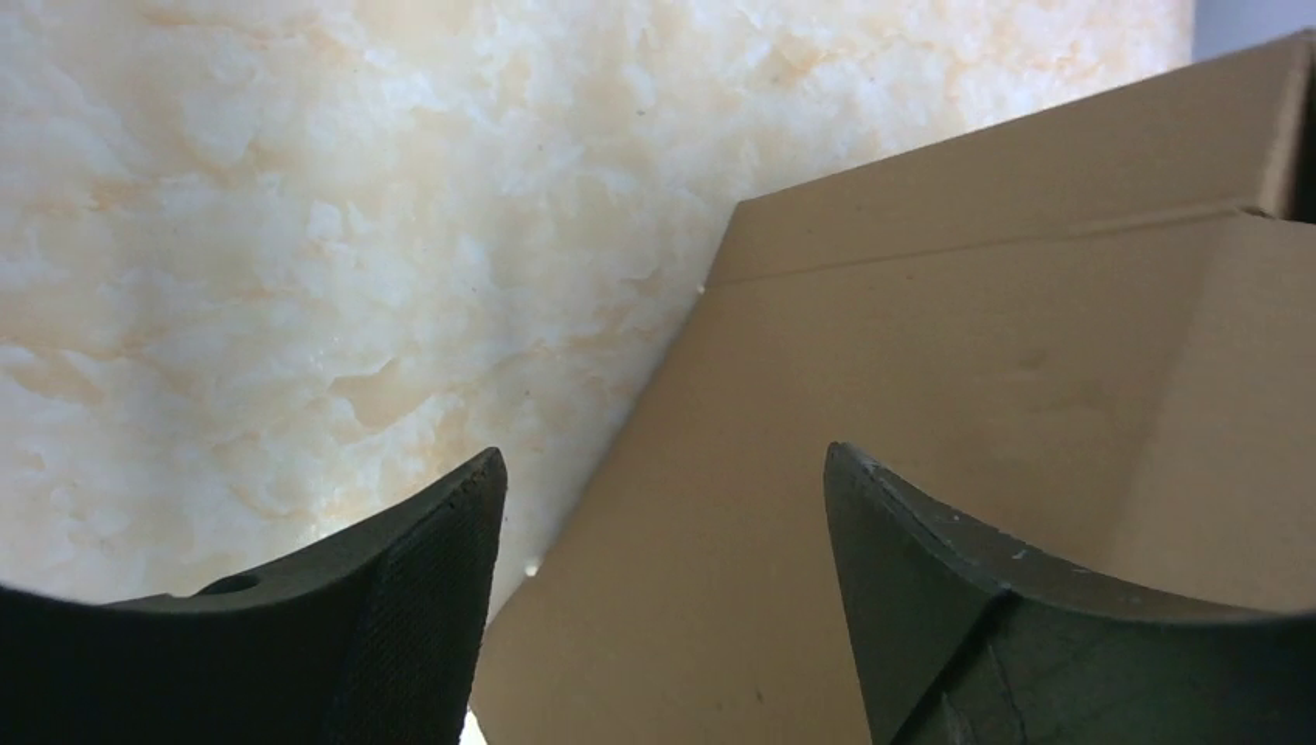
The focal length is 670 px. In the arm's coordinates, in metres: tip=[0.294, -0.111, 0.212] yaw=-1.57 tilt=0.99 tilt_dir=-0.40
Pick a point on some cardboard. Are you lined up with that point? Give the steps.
Cardboard: pixel (1012, 306)
Spot straight below the gripper: (455, 415)
Error right in the picture ≈ 0.120 m
Error up in the picture ≈ 0.041 m
Picture right, in the arm's axes = (cos(yaw), sin(yaw)) = (cos(-1.57), sin(-1.57)) = (0.001, -1.000)
Picture up, in the arm's axes = (-sin(yaw), cos(yaw)) = (1.000, 0.001)
Move = error right × picture right + error up × picture up = 0.120 × (0.001, -1.000) + 0.041 × (1.000, 0.001) = (0.041, -0.120) m
Goal = tip + move = (0.294, -0.111) + (0.041, -0.120) = (0.335, -0.231) m
Length of the move = √(0.041² + (-0.120)²) = 0.127 m
Lined up (within 0.02 m)? 0.127 ≥ 0.02, so no
